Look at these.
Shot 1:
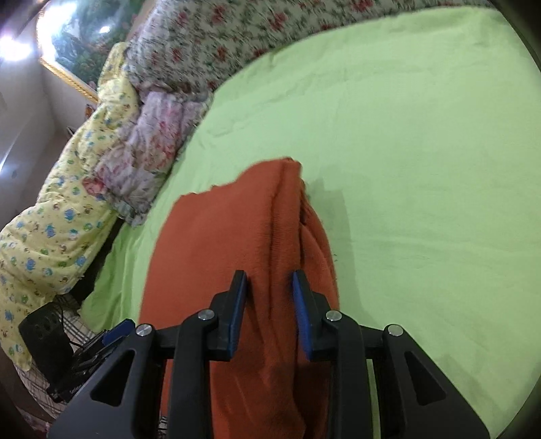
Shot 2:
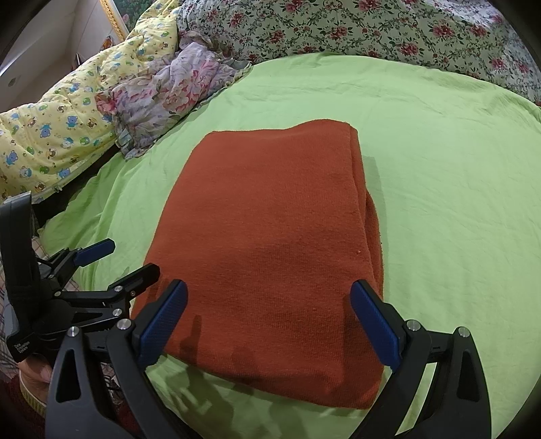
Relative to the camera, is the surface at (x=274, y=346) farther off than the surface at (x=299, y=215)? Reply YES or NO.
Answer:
NO
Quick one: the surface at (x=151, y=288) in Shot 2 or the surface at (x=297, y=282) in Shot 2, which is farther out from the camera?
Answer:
the surface at (x=151, y=288) in Shot 2
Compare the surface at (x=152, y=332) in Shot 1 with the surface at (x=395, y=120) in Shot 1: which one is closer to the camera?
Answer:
the surface at (x=152, y=332) in Shot 1
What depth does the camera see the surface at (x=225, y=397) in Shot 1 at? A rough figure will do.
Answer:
around 8 centimetres
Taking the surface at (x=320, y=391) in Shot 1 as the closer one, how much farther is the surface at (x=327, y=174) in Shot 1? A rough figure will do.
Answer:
around 10 centimetres
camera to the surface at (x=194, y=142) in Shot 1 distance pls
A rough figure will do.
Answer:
around 44 centimetres
